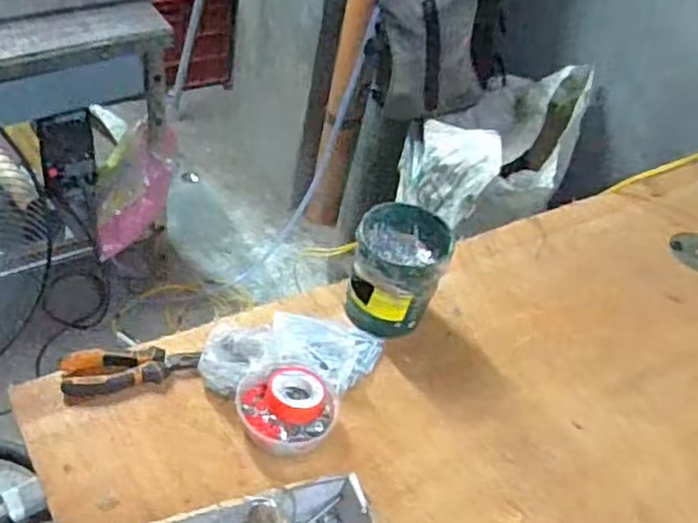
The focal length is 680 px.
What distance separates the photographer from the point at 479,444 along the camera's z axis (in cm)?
79.0

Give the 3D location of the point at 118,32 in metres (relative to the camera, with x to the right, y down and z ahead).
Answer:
(-0.475, -0.452, 1.417)

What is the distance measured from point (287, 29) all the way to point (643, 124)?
1068mm

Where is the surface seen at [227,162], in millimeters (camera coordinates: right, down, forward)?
(-432, -327, 2396)

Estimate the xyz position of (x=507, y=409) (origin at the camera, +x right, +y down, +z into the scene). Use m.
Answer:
(0.186, 0.182, 0.835)

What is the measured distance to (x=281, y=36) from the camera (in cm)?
210.8

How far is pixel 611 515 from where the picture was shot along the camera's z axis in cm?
75.4

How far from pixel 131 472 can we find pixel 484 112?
3.701 feet

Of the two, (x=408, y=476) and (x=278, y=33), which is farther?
(x=278, y=33)

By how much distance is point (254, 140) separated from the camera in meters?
2.31

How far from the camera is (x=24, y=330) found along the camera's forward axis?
167.8 centimetres

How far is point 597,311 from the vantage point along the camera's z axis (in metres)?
0.99

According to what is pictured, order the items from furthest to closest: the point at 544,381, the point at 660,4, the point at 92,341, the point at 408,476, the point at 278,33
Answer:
the point at 278,33, the point at 92,341, the point at 660,4, the point at 544,381, the point at 408,476

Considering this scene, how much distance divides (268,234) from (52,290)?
728 mm

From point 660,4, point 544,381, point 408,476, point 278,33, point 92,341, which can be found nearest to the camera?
point 408,476

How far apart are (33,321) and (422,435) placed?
129.6cm

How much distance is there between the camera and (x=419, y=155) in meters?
1.47

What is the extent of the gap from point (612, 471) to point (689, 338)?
0.27m

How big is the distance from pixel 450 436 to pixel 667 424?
0.913ft

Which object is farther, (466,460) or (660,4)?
(660,4)

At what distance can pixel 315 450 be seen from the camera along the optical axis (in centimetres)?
72.8

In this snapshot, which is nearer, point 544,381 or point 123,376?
point 123,376

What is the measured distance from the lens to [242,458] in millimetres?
717
